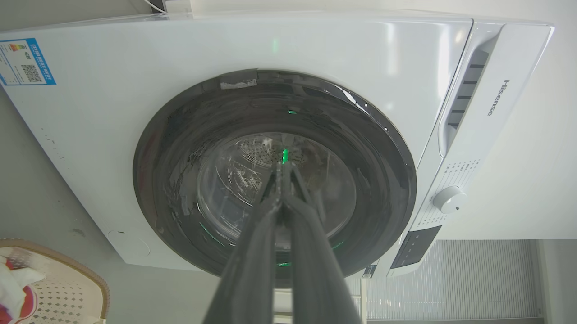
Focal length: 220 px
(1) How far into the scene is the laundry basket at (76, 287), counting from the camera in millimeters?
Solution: approximately 391mm
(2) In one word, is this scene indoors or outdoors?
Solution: Indoors
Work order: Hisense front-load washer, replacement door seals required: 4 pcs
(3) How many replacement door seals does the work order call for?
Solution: 4 pcs
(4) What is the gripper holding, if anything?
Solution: The gripper does not appear to be holding anything.
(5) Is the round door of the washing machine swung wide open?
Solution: No, it's closed.
